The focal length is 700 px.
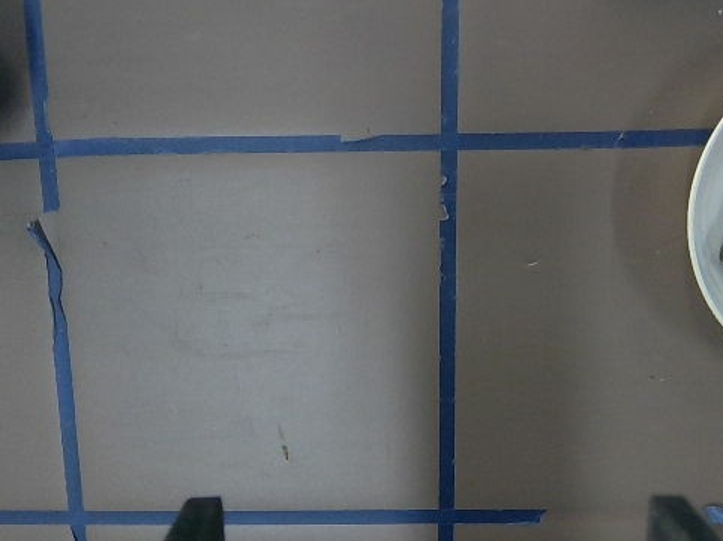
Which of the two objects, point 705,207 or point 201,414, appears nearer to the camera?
point 705,207

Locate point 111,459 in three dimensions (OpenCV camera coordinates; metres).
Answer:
(-0.161, 0.122, 0.453)

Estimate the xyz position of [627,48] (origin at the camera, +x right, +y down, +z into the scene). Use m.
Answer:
(0.153, -0.128, 0.397)

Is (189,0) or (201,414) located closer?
(189,0)

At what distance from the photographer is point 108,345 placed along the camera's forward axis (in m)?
0.440

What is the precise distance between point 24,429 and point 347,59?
1.016ft

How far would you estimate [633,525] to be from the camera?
0.447m

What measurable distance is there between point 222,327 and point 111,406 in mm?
90

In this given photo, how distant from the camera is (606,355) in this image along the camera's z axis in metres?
0.429

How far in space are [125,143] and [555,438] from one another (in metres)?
0.322

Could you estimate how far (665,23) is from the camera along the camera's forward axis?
1.292ft

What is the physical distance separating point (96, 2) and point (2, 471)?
30.2 centimetres

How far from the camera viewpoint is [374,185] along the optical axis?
41.6 cm

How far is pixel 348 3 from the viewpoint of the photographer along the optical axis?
399 millimetres

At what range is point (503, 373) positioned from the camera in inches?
17.05

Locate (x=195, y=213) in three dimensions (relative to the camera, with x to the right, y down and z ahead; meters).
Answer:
(-0.100, -0.035, 0.423)

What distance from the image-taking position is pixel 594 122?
0.405 metres

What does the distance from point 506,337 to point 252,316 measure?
158mm

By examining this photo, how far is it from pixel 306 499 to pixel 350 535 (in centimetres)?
3.8

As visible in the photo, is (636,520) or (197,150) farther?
(636,520)

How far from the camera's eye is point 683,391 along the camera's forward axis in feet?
1.414
